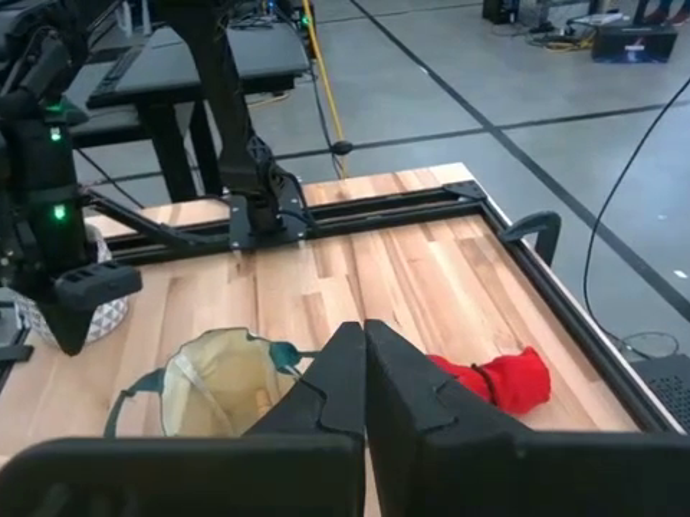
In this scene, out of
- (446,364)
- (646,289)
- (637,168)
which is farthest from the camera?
(637,168)

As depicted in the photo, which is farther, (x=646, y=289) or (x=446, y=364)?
(x=646, y=289)

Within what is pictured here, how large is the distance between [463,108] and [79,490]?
11.792 ft

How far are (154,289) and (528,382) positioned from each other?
0.534 m

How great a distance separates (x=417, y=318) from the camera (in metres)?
0.630

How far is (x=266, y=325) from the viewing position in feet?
2.071

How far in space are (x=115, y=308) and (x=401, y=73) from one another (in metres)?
3.819

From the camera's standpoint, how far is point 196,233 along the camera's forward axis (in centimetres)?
79.6

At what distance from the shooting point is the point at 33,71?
0.309m

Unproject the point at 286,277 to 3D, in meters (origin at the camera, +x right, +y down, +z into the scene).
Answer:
(-0.090, 0.030, 0.708)

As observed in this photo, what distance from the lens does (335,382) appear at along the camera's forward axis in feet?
0.239

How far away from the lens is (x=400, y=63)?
4233 millimetres

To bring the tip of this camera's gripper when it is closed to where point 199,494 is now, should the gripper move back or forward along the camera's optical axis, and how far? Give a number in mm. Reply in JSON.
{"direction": "back", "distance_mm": 74}

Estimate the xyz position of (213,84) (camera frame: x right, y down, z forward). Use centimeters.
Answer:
(-16.8, -22.2, 58.4)

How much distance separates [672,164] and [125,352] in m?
2.903

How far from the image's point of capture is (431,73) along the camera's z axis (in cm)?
394.7

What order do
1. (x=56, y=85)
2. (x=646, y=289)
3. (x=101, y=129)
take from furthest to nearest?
1. (x=646, y=289)
2. (x=101, y=129)
3. (x=56, y=85)

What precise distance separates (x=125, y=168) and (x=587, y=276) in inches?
104.52

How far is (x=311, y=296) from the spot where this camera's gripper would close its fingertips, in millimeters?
568

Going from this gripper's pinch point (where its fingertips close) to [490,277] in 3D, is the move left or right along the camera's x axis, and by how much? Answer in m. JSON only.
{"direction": "right", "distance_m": 0.205}

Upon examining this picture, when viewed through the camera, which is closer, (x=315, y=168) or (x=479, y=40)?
(x=315, y=168)

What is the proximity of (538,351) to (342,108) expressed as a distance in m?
3.207

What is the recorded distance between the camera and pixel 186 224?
0.809 m

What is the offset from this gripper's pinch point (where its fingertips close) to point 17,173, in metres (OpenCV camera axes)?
(-0.244, -0.082, 0.217)

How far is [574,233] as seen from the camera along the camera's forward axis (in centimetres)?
215.8

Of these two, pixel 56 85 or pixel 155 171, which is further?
pixel 155 171

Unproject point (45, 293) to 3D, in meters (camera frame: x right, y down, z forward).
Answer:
(-0.237, 0.028, 0.353)
